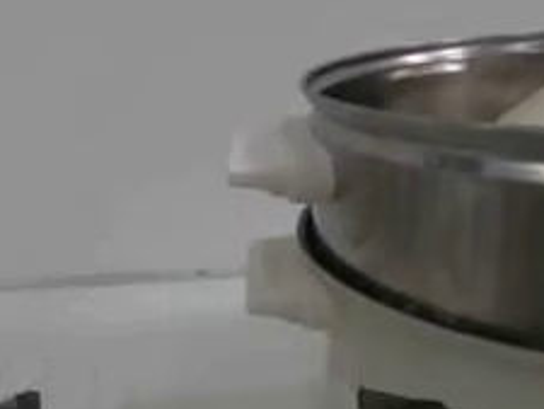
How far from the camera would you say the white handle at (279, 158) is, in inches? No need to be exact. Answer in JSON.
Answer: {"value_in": 13}
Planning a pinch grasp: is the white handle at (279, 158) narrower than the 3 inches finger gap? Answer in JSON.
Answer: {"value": true}
